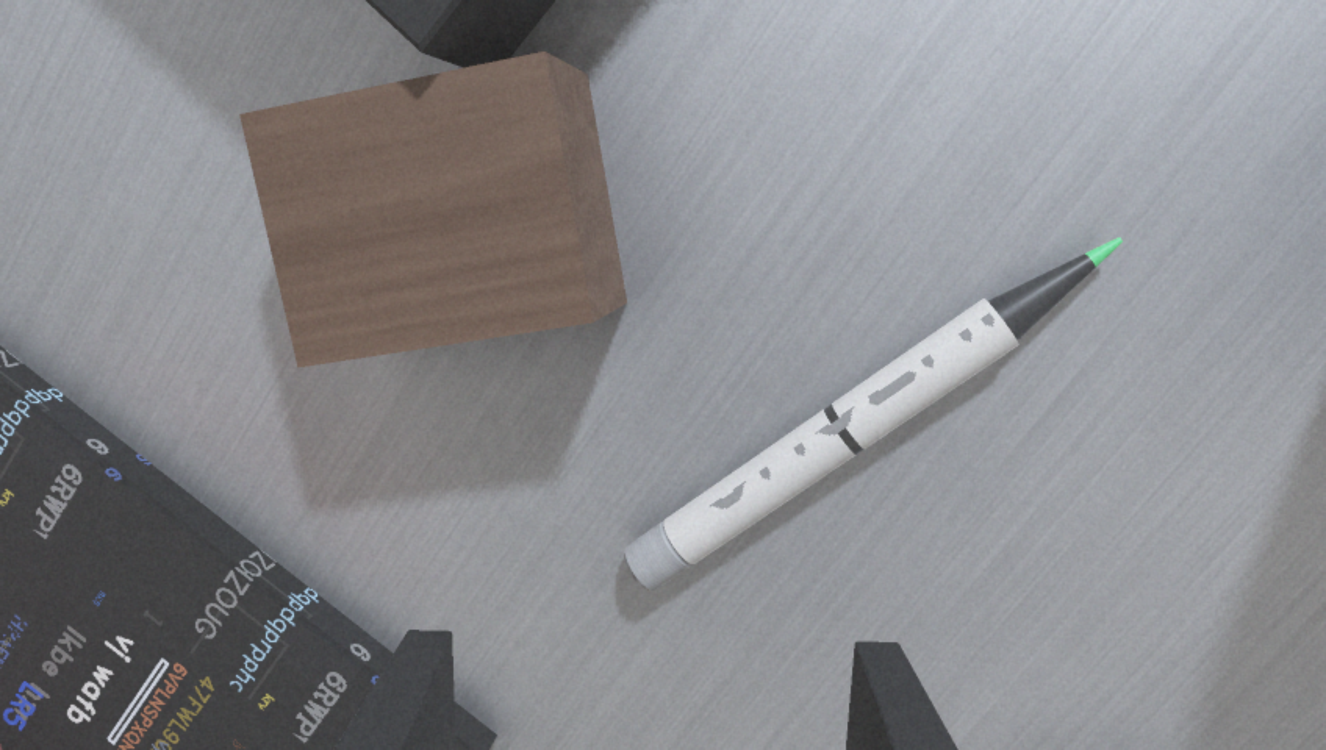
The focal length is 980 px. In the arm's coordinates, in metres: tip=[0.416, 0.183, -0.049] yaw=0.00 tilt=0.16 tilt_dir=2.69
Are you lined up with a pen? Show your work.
Pen: at (852, 422)
Where the gripper would land: (690, 574)
Gap right in the picture ≈ 0.029 m
Gap up in the picture ≈ 0.036 m
Picture right, in the arm's axes = (cos(yaw), sin(yaw)) = (cos(0.00), sin(0.00)) = (1.000, 0.000)
Picture up, in the arm's axes = (-sin(yaw), cos(yaw)) = (0.000, 1.000)
Move = gap right * picture right + gap up * picture up = 0.029 * (1.000, 0.000) + 0.036 * (0.000, 1.000) = (0.029, 0.036) m
New position = tip + move = (0.416, 0.183) + (0.029, 0.036) = (0.445, 0.219) m
Distance to move = sqrt(0.029^2 + 0.036^2) = 0.046 m
Lined up (within 0.02 m)? 0.046 >= 0.02, so no
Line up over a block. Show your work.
Block: at (437, 210)
Where the gripper would land: (690, 574)
Gap right in the picture ≈ -0.040 m
Gap up in the picture ≈ 0.071 m
Picture right, in the arm's axes = (cos(yaw), sin(yaw)) = (cos(0.00), sin(0.00)) = (1.000, 0.000)
Picture up, in the arm's axes = (-sin(yaw), cos(yaw)) = (0.000, 1.000)
Move = gap right * picture right + gap up * picture up = -0.040 * (1.000, 0.000) + 0.071 * (0.000, 1.000) = (-0.040, 0.071) m
New position = tip + move = (0.416, 0.183) + (-0.040, 0.071) = (0.376, 0.254) m
Distance to move = sqrt((-0.040)^2 + 0.071^2) = 0.081 m
Lined up before the move (within 0.02 m)? 0.081 >= 0.02, so no
